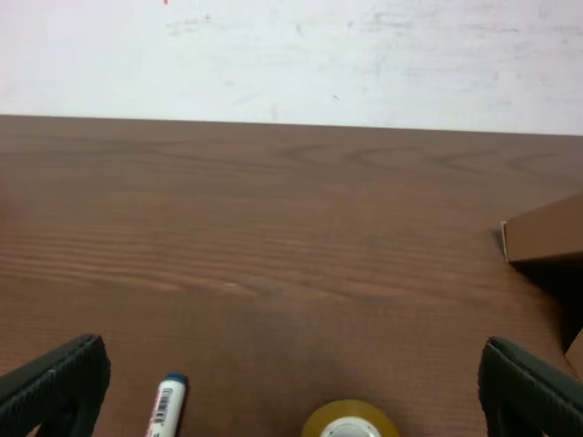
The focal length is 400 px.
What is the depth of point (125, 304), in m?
0.30
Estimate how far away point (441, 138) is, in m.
0.55
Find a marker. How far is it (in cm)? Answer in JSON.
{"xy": [167, 410], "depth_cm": 22.0}
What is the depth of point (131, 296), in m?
0.31
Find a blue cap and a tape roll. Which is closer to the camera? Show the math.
Blue cap: at (175, 376), depth ≈ 24.0 cm
Tape roll: at (350, 418), depth ≈ 21.4 cm
Comparison: 21.4 < 24.0
Closer to the camera: tape roll
